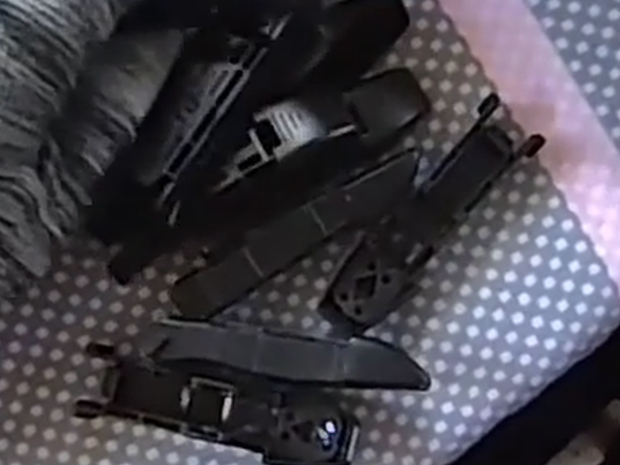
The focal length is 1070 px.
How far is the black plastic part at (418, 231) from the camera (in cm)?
27.1
